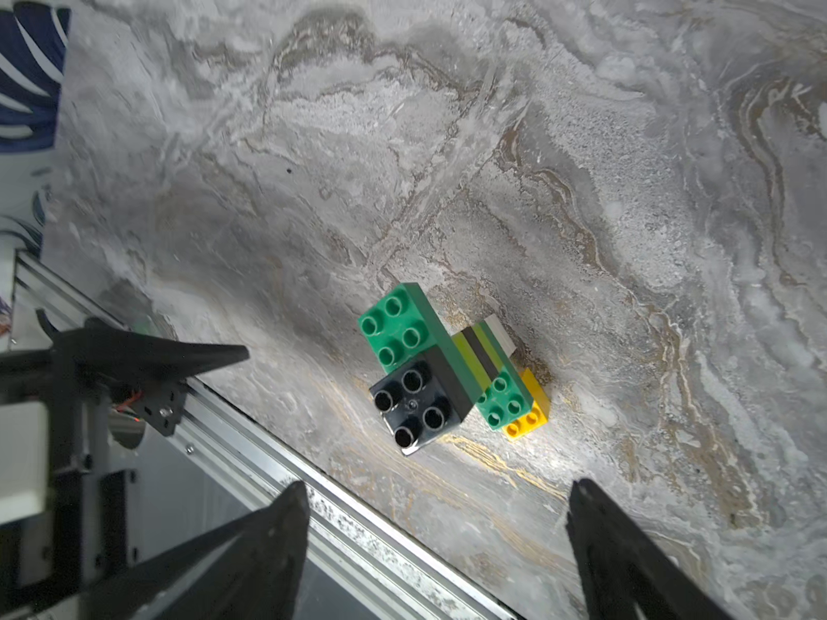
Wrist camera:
Could you tell me whether the black lego brick @ column 409, row 397 would fit into a gap 2 centimetres wide?
a. Yes
b. No
Answer: b
What's the range from the camera to the black lego brick @ column 409, row 397?
a. 10 centimetres
b. 14 centimetres
c. 7 centimetres
d. 21 centimetres
Answer: b
